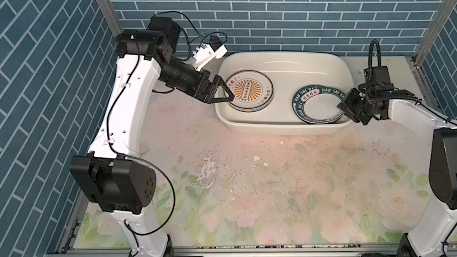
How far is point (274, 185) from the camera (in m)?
0.899
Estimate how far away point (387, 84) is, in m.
0.782
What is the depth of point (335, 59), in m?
1.126
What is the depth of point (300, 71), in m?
1.173
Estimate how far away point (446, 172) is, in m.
0.503
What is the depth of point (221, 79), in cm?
66.2
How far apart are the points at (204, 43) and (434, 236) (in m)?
0.619
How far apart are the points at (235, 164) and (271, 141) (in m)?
0.139
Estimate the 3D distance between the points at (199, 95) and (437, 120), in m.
0.474
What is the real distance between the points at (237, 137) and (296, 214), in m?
0.305
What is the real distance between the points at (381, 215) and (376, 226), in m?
0.036
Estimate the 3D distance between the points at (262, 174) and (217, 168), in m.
0.142
